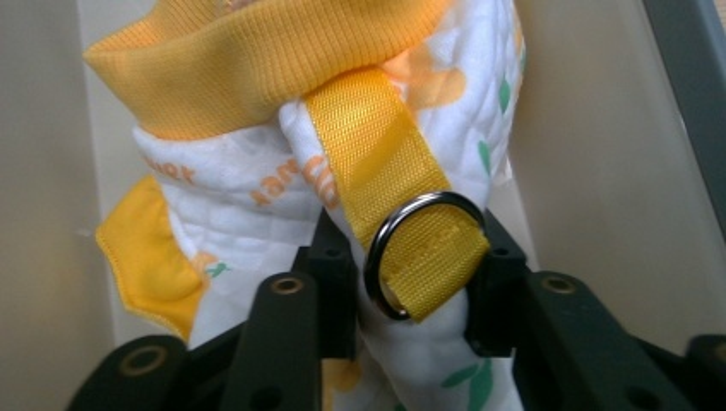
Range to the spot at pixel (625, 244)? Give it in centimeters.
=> 11.2 centimeters
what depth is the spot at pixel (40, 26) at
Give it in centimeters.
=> 13.5 centimeters
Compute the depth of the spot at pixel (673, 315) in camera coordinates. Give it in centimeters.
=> 10.1 centimeters
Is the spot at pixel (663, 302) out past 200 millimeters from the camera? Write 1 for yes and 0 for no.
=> 0
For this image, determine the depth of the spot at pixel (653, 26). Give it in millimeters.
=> 94 millimeters
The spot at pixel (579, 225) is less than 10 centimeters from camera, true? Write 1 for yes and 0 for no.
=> 0
